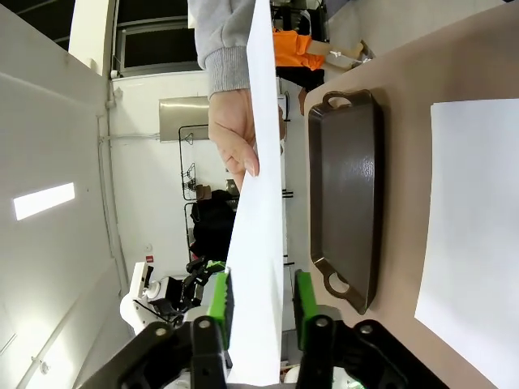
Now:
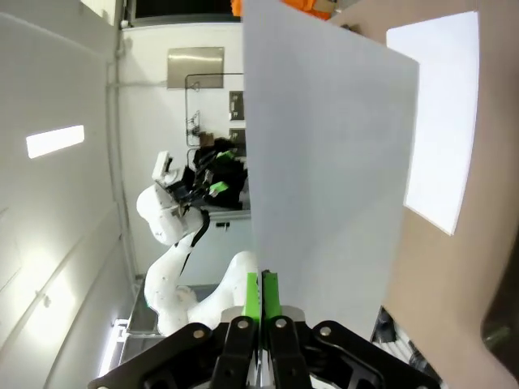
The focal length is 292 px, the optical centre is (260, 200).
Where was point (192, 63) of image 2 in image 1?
[185, 114]
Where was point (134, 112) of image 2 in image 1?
[127, 166]
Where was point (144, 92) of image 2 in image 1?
[137, 145]
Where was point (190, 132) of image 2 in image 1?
[187, 186]
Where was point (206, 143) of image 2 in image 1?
[203, 196]
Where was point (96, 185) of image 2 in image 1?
[91, 244]
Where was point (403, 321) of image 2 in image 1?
out of view
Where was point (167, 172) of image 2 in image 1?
[147, 287]
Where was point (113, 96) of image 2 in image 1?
[105, 150]
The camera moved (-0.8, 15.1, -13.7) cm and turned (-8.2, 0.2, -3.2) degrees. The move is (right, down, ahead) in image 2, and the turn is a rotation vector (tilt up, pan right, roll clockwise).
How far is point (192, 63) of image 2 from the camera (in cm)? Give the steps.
Same point in image 1: (185, 114)
Lens distortion: too large to triangulate
Depth ≈ 366.9 cm
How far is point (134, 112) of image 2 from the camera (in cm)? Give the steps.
Same point in image 1: (127, 166)
Lens distortion: too large to triangulate
Depth ≈ 380.5 cm
